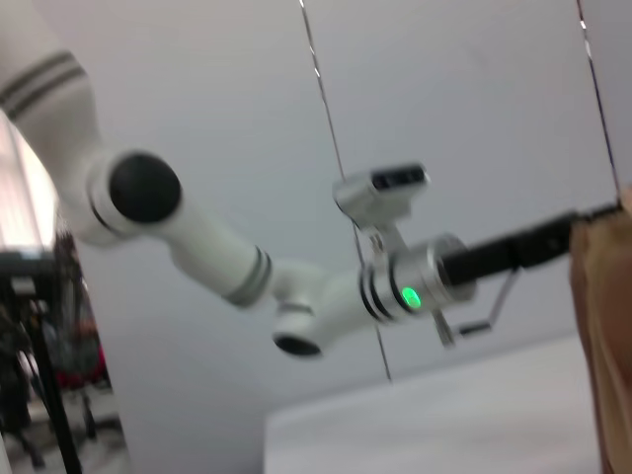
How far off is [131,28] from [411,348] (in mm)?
609

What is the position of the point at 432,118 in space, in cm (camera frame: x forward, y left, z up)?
(88.0, -16.0, 17.7)

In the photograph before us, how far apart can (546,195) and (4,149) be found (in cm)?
345.5

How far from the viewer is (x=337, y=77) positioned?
0.87 meters

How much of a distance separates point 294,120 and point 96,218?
1.442ft

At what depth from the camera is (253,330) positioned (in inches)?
34.57

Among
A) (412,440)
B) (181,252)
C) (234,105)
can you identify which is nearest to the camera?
(181,252)

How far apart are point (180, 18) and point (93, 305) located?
427 mm

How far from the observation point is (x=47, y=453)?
2943 millimetres

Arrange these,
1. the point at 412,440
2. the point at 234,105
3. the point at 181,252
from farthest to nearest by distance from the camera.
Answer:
the point at 234,105, the point at 412,440, the point at 181,252

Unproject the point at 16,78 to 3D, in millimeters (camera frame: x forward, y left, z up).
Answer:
(445, 226, 118)

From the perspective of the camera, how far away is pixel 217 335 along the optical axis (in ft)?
2.87

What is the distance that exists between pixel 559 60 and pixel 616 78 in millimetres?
87

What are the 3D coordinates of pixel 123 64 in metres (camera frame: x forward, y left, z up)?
(0.848, 0.279, 0.245)

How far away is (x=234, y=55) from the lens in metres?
0.86

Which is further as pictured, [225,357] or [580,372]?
[225,357]

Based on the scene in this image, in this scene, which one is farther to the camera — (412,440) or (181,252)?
(412,440)

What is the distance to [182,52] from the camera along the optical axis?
852 millimetres

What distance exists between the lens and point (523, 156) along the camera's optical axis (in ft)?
2.93

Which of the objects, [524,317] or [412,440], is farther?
[524,317]

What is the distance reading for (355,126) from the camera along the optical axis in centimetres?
87.2

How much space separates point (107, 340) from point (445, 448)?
1.660 feet

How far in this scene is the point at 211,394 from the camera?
87.8 centimetres
